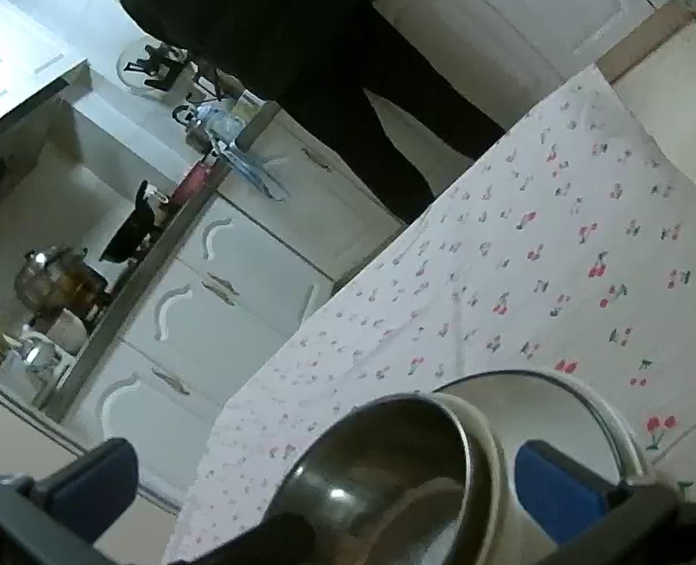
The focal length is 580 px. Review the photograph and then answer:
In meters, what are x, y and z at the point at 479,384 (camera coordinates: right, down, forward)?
(0.044, 0.033, 0.188)

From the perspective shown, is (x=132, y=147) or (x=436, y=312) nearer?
(x=436, y=312)

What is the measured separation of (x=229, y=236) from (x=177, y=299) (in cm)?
36.8

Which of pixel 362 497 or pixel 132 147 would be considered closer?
pixel 362 497

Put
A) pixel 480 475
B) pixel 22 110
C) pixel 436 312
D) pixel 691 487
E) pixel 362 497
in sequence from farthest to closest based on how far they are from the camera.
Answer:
1. pixel 22 110
2. pixel 436 312
3. pixel 362 497
4. pixel 691 487
5. pixel 480 475

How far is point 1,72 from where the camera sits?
1.792 metres

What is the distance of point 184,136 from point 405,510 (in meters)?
2.319

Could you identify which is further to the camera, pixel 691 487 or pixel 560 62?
pixel 560 62

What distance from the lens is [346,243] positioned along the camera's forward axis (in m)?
2.054

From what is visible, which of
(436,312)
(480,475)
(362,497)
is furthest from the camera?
(436,312)

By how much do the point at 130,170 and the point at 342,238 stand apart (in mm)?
961

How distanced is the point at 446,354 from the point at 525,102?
4.790ft

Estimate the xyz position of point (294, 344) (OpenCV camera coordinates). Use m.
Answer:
(-0.055, 0.064, 0.601)

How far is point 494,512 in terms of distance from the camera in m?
0.124

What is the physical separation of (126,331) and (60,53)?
1.366 m

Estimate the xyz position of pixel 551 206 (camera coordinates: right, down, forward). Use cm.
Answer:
(12.8, -4.9, 35.0)

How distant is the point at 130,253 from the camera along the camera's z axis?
1.956 m

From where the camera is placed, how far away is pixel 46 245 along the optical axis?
194.4 cm

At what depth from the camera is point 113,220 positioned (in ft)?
7.274

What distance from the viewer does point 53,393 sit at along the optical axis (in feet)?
4.046

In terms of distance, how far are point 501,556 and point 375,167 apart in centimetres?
147.4

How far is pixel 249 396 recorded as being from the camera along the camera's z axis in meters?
0.629

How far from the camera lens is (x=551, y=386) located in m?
0.174
